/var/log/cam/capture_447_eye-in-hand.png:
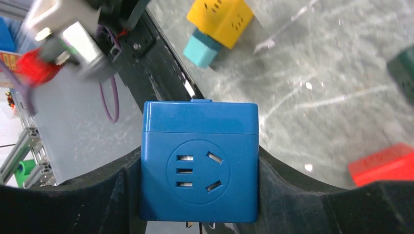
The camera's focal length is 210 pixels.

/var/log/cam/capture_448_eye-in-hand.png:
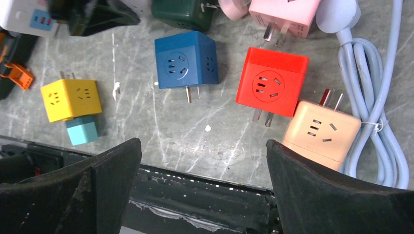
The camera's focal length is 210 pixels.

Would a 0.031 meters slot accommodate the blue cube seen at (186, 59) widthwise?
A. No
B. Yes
A. No

